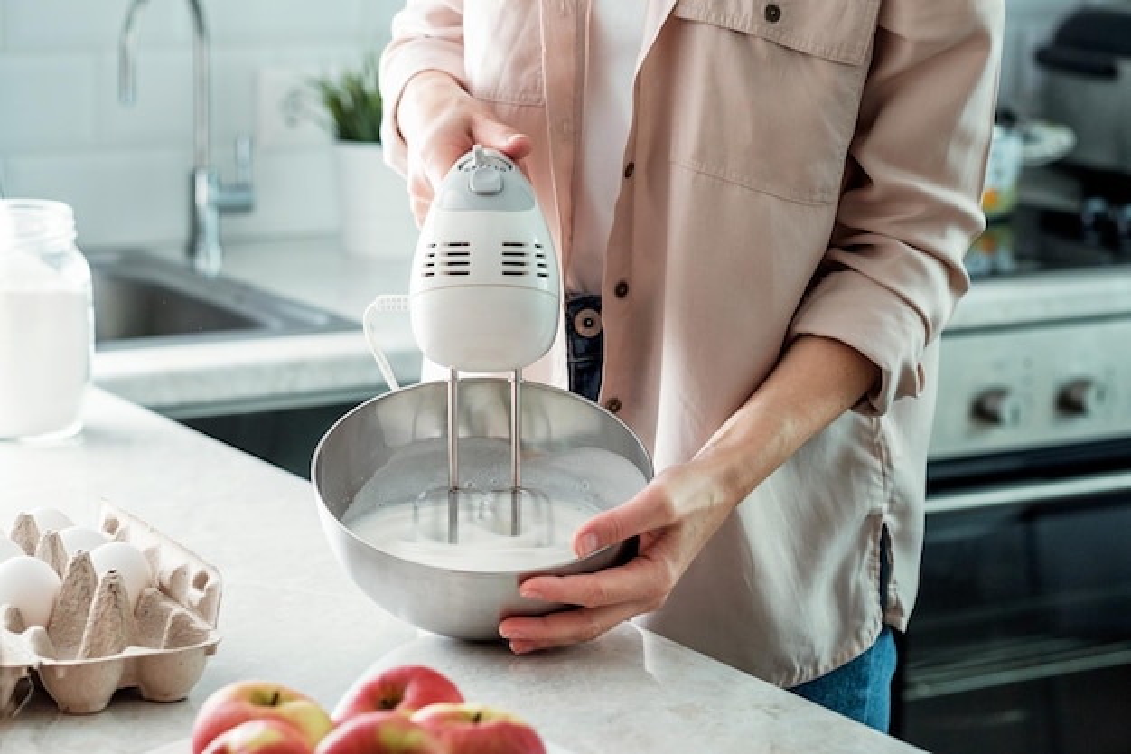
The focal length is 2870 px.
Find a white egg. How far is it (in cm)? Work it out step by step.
Pixel: (123, 566)
Opposite edges: (100, 545), (145, 586)
Size in pixels = sqrt((145 - 100)^2 + (586 - 545)^2) = 61 px
Actual size ≈ 3.9 cm
Distance = focal length * actual size / size in pixels = 2870 * 3.9 / 61 = 183.5 cm
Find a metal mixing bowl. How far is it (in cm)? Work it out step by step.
Pixel: (430, 465)
Opposite edges: (333, 548), (615, 418)
Size in pixels = sqrt((615 - 333)^2 + (548 - 418)^2) = 311 px
Actual size ≈ 20.8 cm
Distance = focal length * actual size / size in pixels = 2870 * 20.8 / 311 = 191.9 cm
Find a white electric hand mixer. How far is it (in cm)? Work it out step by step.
Pixel: (485, 290)
Opposite edges: (456, 539), (485, 149)
Size in pixels = sqrt((485 - 456)^2 + (539 - 149)^2) = 391 px
Actual size ≈ 25.4 cm
Distance = focal length * actual size / size in pixels = 2870 * 25.4 / 391 = 186.4 cm
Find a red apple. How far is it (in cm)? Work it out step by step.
Pixel: (396, 691)
Opposite edges: (338, 702), (452, 682)
Size in pixels = sqrt((452 - 338)^2 + (702 - 682)^2) = 116 px
Actual size ≈ 6.4 cm
Distance = focal length * actual size / size in pixels = 2870 * 6.4 / 116 = 158.3 cm
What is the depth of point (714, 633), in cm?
213.0
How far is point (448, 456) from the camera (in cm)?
194.9
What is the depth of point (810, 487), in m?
2.144
